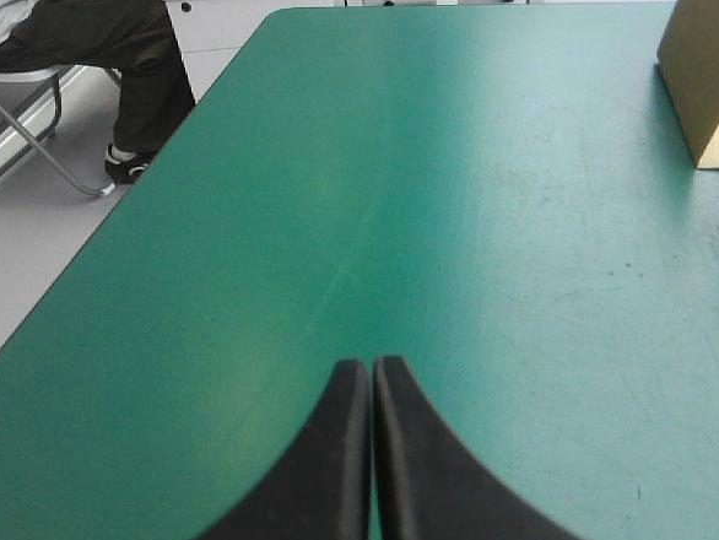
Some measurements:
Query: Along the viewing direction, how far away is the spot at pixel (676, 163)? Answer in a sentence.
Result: In this image, the depth of the spot at pixel (676, 163) is roughly 42.6 centimeters.
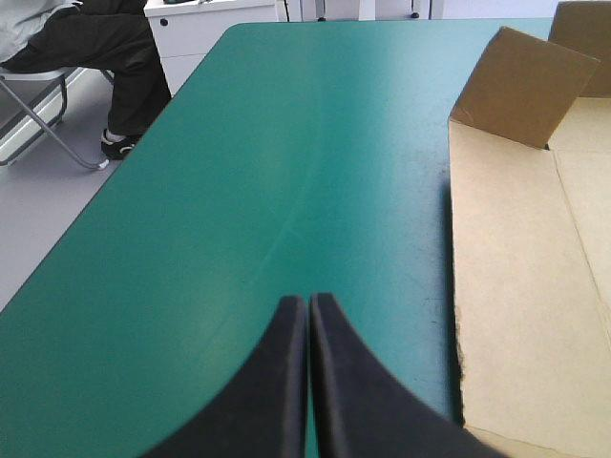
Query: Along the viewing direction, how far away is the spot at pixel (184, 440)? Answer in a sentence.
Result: In this image, the depth of the spot at pixel (184, 440) is roughly 6.2 centimeters.
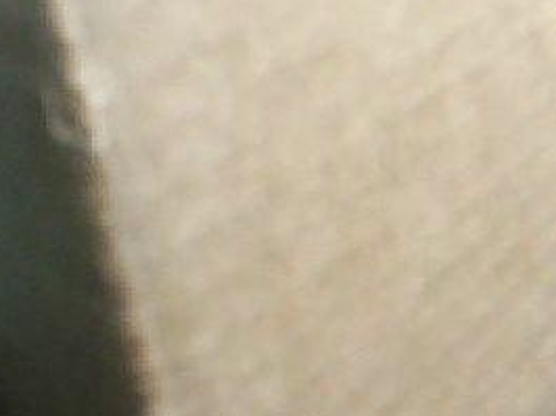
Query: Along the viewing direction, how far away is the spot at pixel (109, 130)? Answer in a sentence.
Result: In this image, the depth of the spot at pixel (109, 130) is roughly 7.0 centimeters.
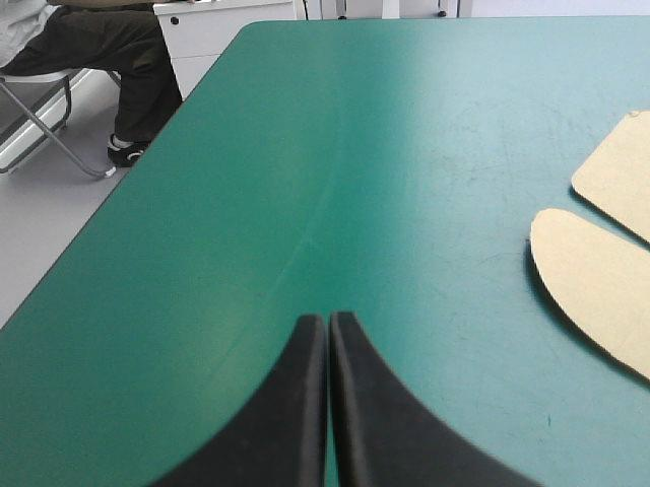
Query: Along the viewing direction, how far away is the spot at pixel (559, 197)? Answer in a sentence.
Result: In this image, the depth of the spot at pixel (559, 197) is roughly 38.7 centimeters.
